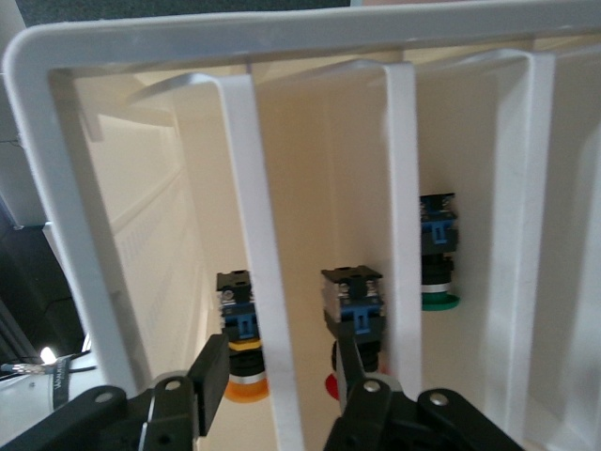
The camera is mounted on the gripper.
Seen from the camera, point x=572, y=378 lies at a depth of 0.24 m.
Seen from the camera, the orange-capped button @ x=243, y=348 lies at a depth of 0.22 m.
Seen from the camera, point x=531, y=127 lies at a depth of 0.16 m.
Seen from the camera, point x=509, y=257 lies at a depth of 0.19 m.
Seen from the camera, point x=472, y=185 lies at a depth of 0.22 m.
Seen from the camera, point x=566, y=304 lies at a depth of 0.24 m.
